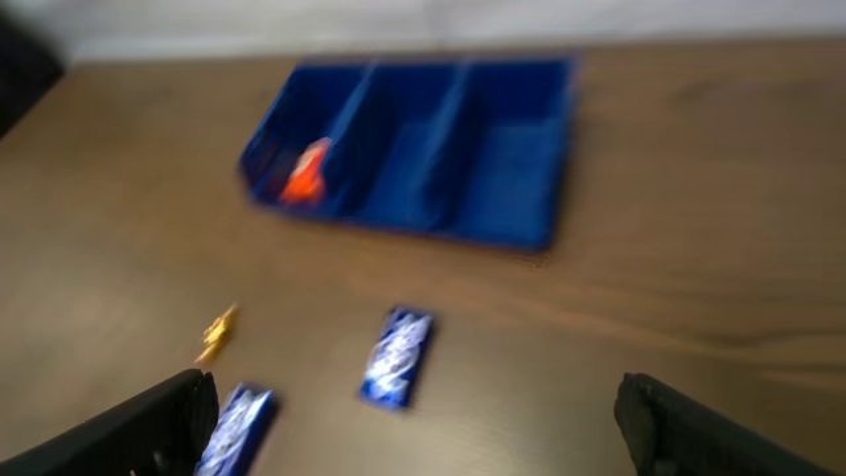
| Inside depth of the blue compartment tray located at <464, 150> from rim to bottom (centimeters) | 7.7 cm |
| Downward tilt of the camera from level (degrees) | 55 deg |
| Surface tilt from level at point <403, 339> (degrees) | 1 deg |
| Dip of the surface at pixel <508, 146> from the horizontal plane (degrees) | 1 deg |
